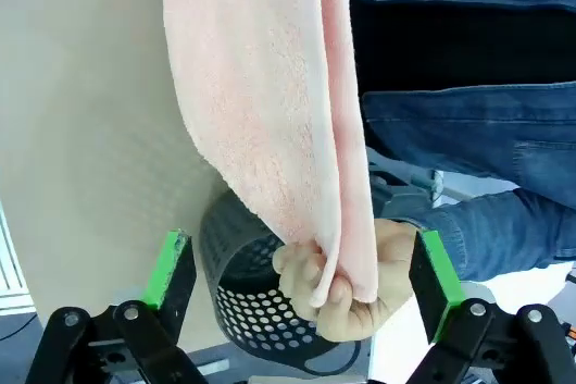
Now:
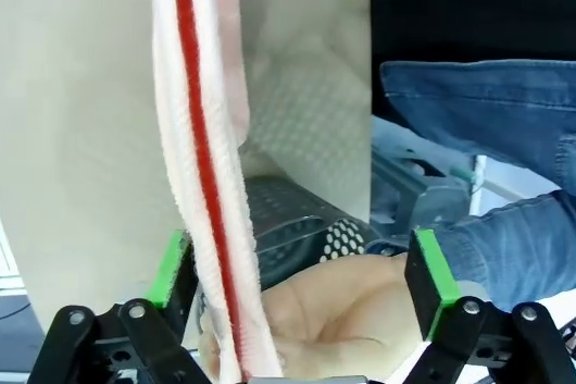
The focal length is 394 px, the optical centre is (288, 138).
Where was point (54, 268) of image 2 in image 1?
[63, 278]
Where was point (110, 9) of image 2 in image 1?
[117, 33]
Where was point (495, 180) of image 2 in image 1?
[453, 187]
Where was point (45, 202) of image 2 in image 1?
[55, 214]
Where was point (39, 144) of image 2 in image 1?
[51, 158]
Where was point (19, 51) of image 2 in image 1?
[31, 71]
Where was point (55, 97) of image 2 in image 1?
[67, 114]
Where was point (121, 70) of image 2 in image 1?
[128, 88]
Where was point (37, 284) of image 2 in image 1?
[46, 296]
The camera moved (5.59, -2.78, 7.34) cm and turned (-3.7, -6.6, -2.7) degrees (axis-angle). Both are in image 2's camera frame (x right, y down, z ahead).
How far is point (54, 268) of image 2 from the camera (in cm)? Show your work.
Same point in image 1: (63, 278)
Lens distortion: too large to triangulate
Depth by eye ≈ 51.3 cm
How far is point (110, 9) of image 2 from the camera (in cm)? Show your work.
Same point in image 1: (117, 33)
Lens distortion: too large to triangulate
Depth by eye ≈ 46.3 cm
